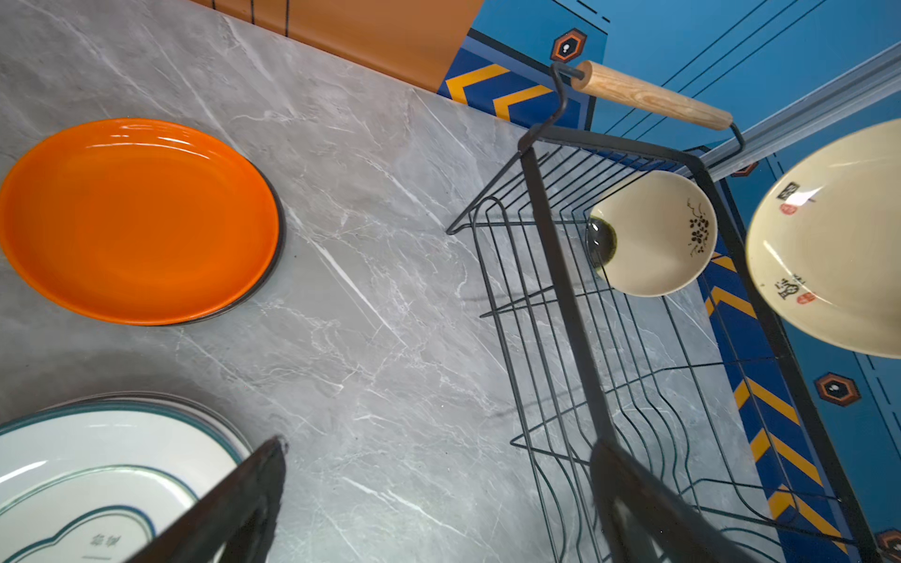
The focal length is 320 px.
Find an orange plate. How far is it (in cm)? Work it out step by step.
Position in the image: (139, 214)
Opposite edges: (140, 119), (140, 324)
Size in pixels = 324 - 119 = 205 px
Actual size ≈ 15.0 cm
Depth = focal length × actual size / size in pixels = 320 × 15.0 / 205 = 23.4 cm
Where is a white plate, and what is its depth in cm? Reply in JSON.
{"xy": [104, 467], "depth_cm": 18.1}
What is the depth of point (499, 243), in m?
0.411
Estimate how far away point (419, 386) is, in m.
0.309
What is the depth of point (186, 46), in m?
0.307
